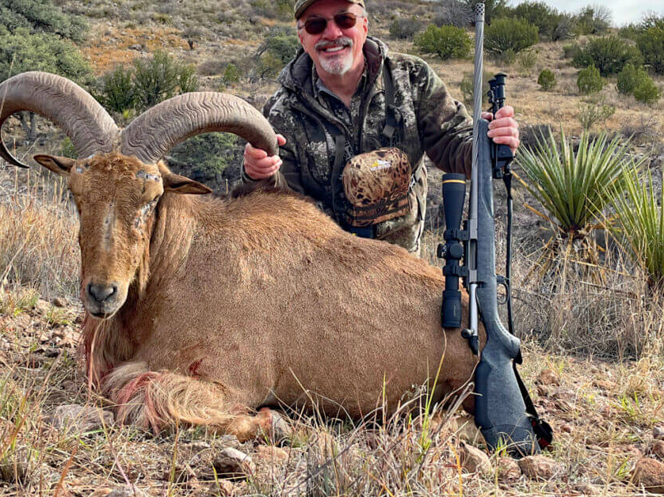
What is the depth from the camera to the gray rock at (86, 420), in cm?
293.9
